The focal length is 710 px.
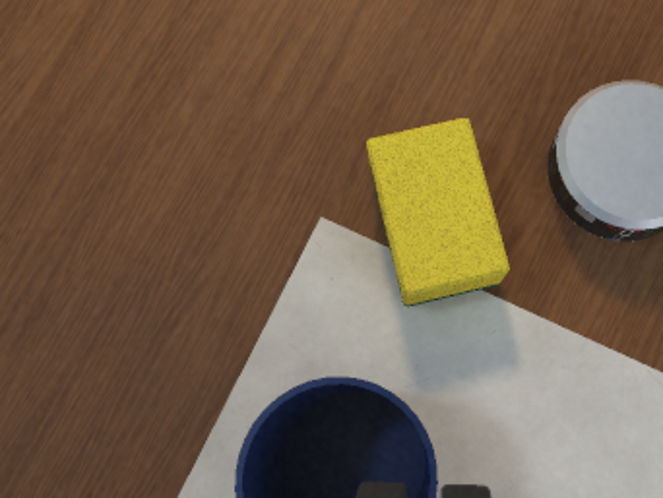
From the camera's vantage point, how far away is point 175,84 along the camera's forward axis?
0.442m

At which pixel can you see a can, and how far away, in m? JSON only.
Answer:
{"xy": [629, 161], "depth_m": 0.365}

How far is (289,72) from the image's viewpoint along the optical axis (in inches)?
17.15

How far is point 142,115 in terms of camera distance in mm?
439

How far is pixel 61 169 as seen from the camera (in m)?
0.437

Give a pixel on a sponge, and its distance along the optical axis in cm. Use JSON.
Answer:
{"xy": [437, 212], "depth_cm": 36.4}

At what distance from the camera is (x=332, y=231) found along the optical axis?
409mm

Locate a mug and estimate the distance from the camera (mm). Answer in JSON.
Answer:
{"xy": [326, 471], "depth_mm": 376}
